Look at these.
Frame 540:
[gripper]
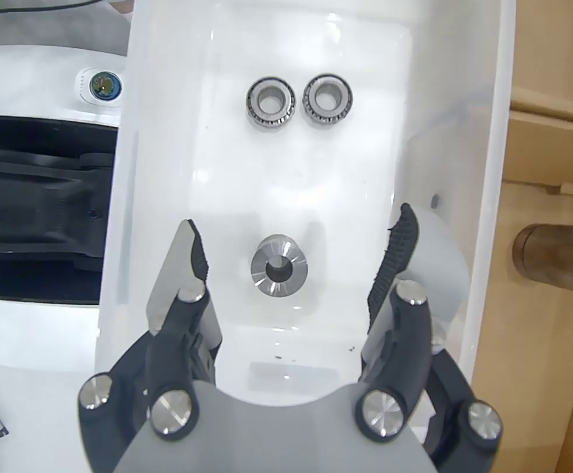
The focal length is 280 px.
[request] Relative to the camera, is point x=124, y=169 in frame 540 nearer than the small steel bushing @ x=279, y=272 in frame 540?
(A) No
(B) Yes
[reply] (B)
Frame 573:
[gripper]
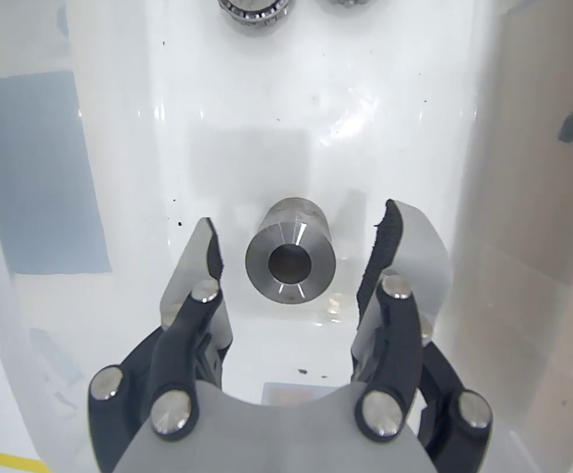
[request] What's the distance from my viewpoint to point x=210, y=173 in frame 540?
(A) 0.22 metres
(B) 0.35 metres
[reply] (A)
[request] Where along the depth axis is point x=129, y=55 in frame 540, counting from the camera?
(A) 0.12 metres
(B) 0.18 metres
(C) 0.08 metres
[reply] (A)
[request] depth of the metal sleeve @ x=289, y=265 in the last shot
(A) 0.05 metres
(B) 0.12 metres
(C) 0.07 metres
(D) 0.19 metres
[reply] (B)
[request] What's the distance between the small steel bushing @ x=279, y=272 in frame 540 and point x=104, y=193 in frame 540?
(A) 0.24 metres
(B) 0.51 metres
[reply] (B)
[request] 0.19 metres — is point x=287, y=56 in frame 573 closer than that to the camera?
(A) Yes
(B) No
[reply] (A)
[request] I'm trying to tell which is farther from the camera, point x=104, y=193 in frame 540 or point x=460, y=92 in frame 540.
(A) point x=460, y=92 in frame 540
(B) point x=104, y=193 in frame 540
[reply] (B)
